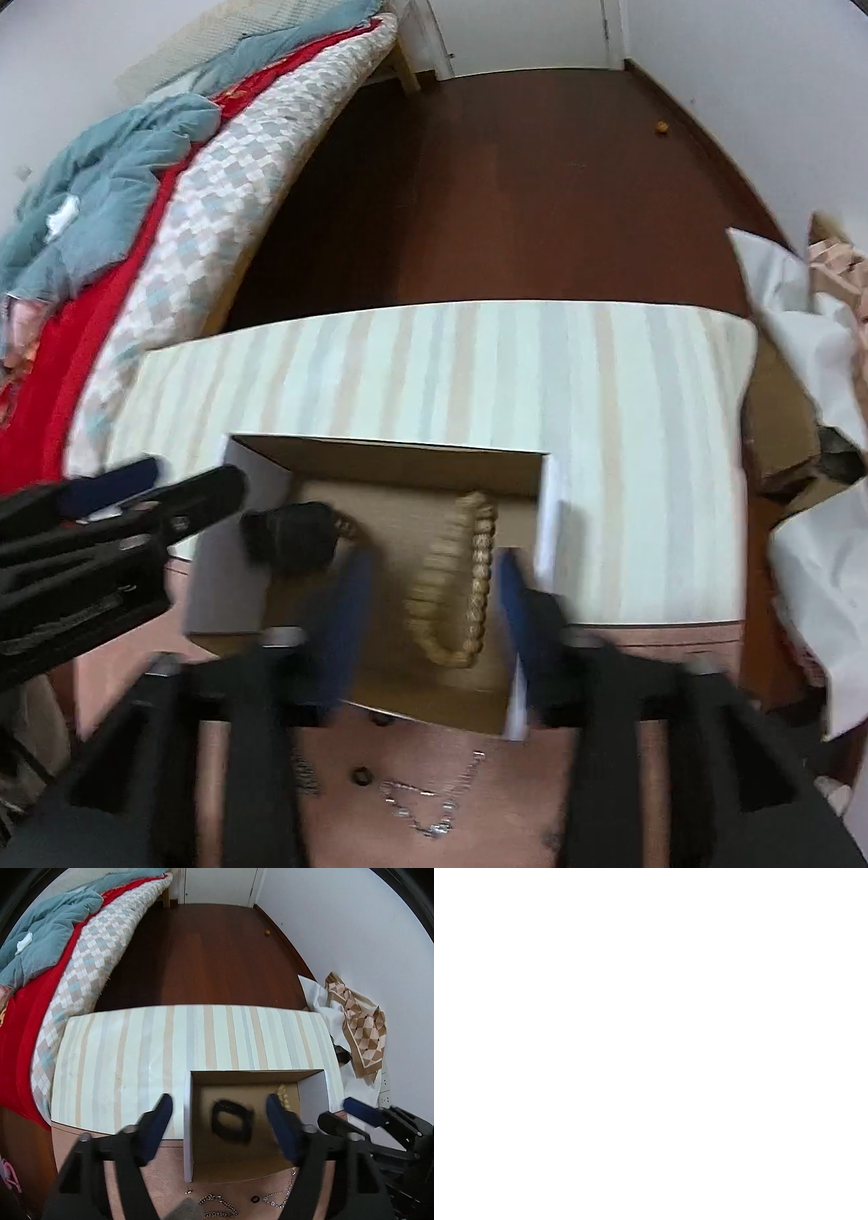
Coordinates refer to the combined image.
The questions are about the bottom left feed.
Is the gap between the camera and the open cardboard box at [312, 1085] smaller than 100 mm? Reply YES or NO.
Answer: NO
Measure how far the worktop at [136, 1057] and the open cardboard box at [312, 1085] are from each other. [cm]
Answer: 26.8 cm
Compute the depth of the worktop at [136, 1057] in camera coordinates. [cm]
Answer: 23.6 cm
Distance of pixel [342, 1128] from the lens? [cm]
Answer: 9.2 cm
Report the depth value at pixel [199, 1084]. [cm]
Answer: 23.0 cm
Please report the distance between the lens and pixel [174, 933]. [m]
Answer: 1.059 m
